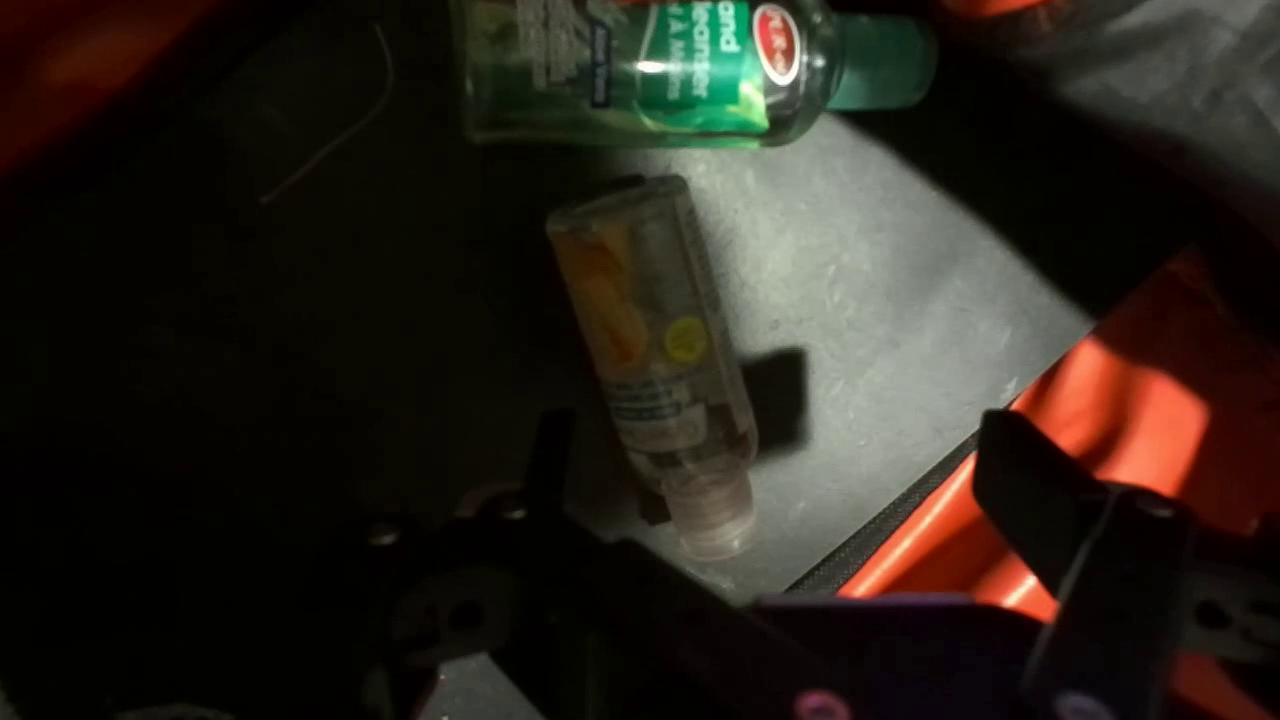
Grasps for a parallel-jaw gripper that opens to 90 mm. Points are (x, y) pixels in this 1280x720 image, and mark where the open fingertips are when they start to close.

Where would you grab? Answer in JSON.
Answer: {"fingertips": [[559, 411], [750, 335]]}

